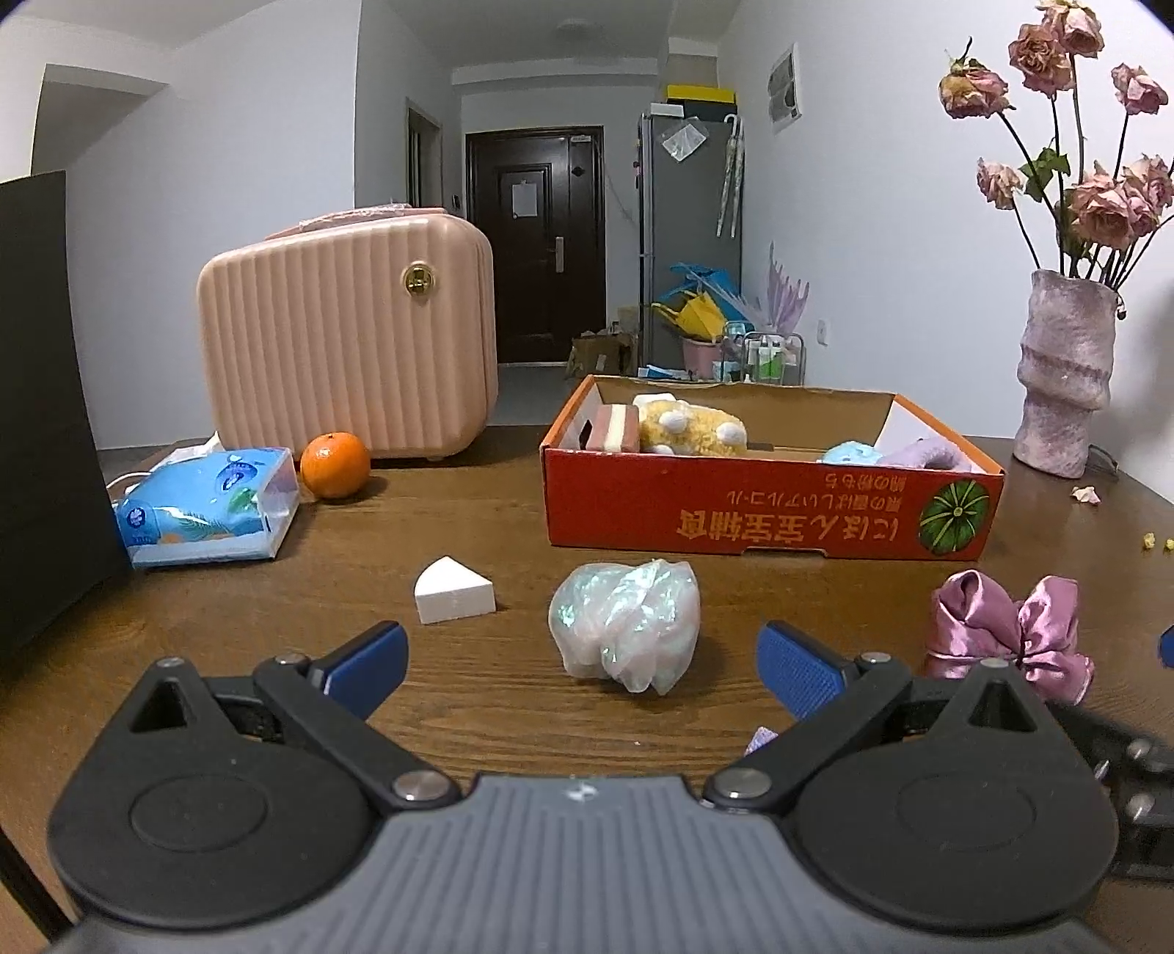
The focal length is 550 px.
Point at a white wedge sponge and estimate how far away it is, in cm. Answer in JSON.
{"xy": [453, 591], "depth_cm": 29.5}
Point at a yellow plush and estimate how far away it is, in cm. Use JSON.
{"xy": [690, 426], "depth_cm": 44.6}
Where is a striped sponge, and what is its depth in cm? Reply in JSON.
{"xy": [613, 428], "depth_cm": 38.2}
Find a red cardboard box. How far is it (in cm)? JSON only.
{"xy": [771, 511], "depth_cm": 34.1}
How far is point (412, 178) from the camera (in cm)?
319.0
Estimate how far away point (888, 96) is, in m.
1.03
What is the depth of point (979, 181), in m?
0.46
